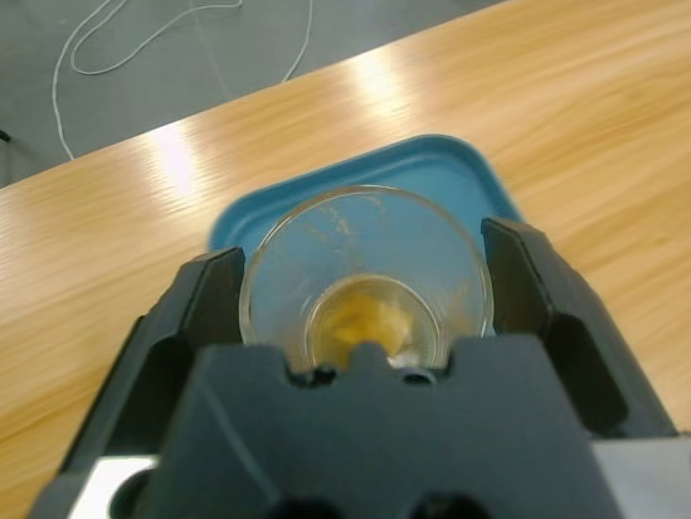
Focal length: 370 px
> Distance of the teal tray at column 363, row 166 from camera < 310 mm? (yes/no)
yes
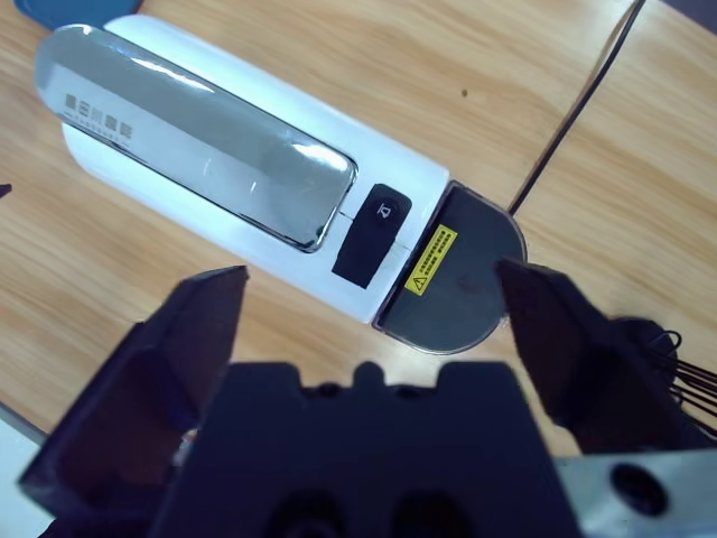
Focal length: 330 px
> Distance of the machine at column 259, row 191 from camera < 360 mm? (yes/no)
yes
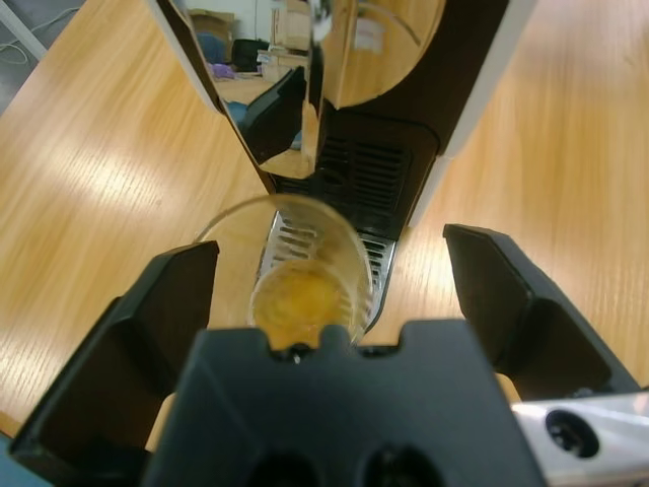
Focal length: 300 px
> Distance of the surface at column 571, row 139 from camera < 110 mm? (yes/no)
no
